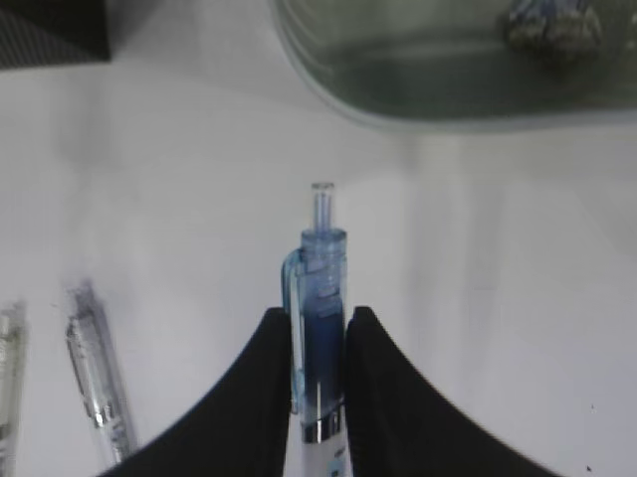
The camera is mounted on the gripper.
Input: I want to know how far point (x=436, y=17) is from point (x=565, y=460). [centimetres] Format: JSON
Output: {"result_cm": 20.7}
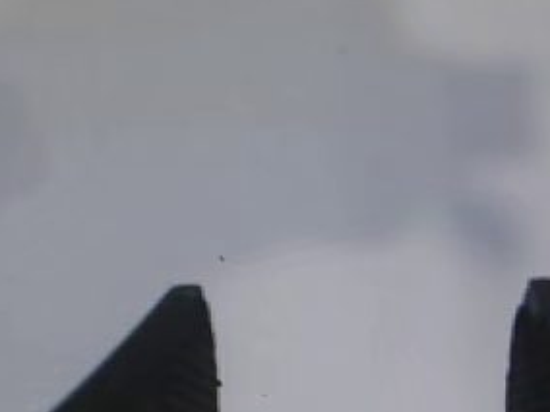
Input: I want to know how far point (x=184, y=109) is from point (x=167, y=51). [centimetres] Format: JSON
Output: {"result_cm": 1.5}
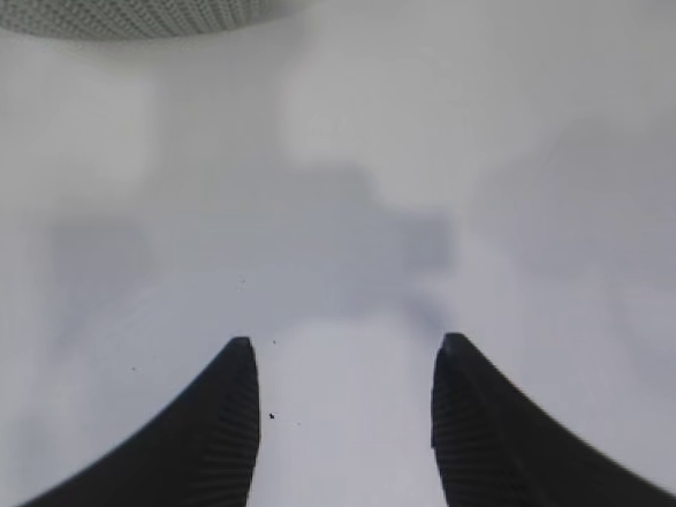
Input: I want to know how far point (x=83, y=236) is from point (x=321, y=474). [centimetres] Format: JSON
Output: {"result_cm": 13.6}
